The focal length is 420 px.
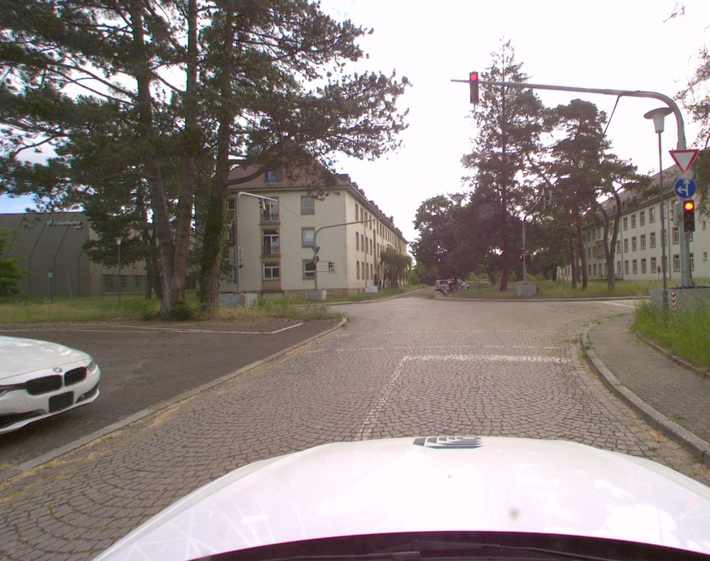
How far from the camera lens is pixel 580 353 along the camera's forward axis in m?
7.85

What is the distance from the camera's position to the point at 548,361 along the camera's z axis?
7385 mm

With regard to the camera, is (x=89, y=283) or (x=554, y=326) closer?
(x=554, y=326)

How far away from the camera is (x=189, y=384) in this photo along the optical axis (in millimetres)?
7355

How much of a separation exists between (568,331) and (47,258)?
57.9 meters

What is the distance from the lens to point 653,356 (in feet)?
21.5

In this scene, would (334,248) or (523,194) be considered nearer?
(523,194)

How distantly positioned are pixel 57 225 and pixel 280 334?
165 feet

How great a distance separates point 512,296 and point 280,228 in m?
26.9

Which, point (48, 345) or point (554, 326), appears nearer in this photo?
point (48, 345)

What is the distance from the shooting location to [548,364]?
7.07 m

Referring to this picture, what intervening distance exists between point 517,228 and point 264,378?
3150 cm

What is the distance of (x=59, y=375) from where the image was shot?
5.44m

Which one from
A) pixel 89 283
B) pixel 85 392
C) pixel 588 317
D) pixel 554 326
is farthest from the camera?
pixel 89 283

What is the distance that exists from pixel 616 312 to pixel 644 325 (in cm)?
947

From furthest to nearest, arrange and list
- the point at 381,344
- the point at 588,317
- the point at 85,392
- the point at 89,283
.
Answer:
the point at 89,283
the point at 588,317
the point at 381,344
the point at 85,392

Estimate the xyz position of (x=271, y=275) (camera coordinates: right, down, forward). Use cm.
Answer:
(-849, -53, 4808)

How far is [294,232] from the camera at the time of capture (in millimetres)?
47396

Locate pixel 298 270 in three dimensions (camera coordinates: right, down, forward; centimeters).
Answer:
(-563, -105, 4730)

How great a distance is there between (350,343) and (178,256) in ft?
36.2

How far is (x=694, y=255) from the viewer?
43.0 m

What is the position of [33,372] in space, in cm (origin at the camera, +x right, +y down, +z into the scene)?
(-324, 94, 514)

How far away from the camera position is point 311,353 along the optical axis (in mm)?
9898
